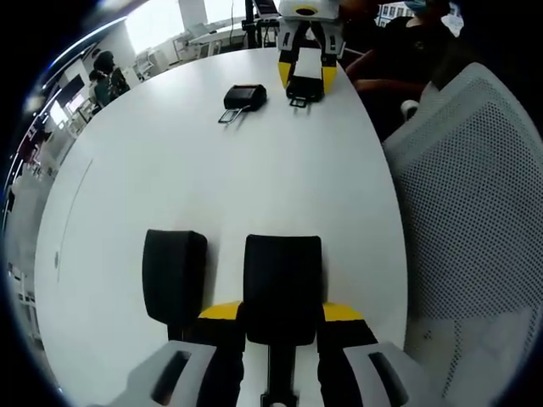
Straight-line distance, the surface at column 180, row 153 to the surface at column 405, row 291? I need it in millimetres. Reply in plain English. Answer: The distance from the surface at column 180, row 153 to the surface at column 405, row 291 is 282 mm.
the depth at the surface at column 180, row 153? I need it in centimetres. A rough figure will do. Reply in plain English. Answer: From where the picture was taken, the surface at column 180, row 153 is about 19 cm away.
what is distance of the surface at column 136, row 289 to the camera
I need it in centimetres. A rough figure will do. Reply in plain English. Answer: From the viewpoint of this photo, the surface at column 136, row 289 is 13 cm away.
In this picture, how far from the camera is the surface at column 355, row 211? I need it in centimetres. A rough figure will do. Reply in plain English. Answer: The camera is separated from the surface at column 355, row 211 by 15 cm.
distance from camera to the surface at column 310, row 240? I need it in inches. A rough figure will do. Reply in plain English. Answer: The z-distance from the camera to the surface at column 310, row 240 is 4 in.
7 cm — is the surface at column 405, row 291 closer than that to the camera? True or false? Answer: false
